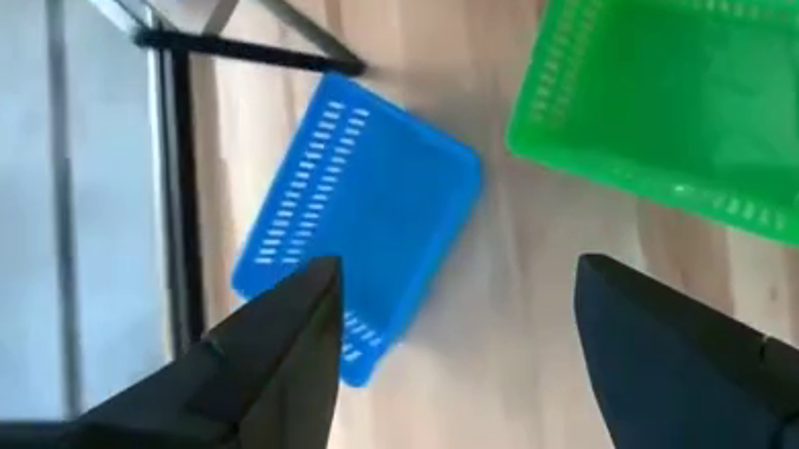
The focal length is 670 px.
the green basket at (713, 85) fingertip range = 28.9 cm
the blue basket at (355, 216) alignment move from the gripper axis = 4.8 cm to the left, 12.4 cm down
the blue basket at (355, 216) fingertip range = 33.7 cm
